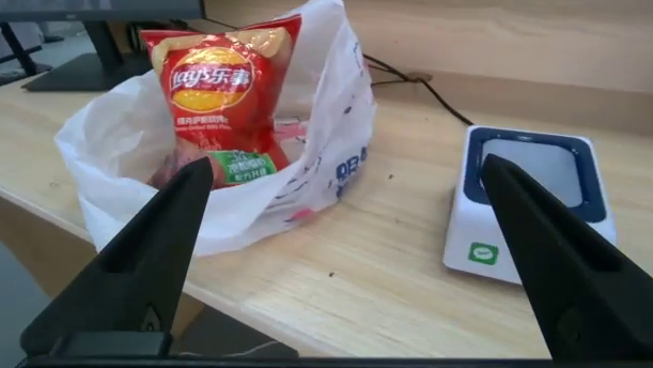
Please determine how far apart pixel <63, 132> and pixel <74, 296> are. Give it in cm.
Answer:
32.2 centimeters
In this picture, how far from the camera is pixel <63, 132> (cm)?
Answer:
31.5 centimeters
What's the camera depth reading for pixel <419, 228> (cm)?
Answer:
30.9 centimeters
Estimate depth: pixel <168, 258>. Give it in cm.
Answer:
8.6 centimeters
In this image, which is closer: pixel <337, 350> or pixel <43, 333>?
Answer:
pixel <43, 333>
